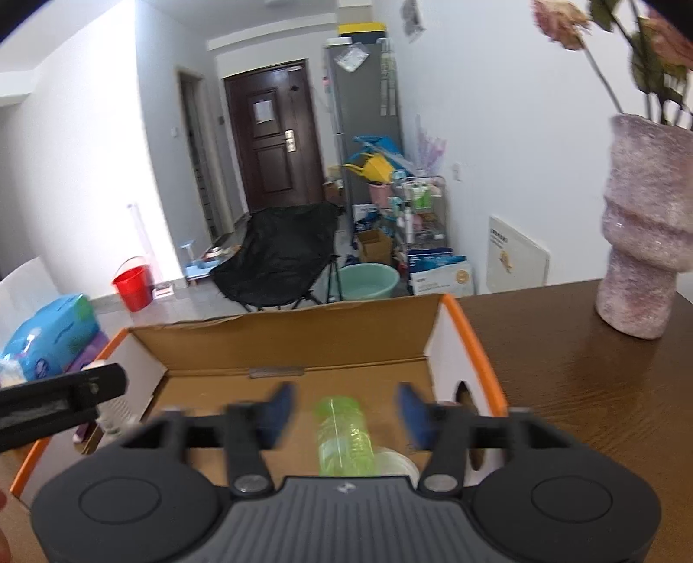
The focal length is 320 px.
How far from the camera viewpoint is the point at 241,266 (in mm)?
1425

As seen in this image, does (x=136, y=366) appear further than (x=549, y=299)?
No

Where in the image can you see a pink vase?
(641,243)

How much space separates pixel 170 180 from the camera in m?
2.282

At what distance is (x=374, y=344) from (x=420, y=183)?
1521 millimetres

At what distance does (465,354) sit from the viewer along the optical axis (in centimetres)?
20.4

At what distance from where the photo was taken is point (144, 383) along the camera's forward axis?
27.9 centimetres

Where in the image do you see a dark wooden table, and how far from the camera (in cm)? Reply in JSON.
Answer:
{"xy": [598, 390], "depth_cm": 22.1}

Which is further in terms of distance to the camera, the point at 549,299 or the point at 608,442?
the point at 549,299

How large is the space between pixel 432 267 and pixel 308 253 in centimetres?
61.7

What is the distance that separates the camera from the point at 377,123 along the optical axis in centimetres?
234.8

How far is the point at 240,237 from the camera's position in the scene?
11.185 feet

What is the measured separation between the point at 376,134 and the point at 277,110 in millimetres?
2078

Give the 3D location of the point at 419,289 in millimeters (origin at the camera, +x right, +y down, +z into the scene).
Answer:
(325, -105, 1452)

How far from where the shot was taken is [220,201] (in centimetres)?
342.3

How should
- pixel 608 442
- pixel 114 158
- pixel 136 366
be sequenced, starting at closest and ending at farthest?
pixel 608 442 → pixel 136 366 → pixel 114 158

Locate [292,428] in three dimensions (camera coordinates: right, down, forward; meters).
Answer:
(-0.045, 0.093, 0.248)

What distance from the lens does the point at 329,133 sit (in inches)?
150.48

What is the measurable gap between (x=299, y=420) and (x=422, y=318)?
0.134m
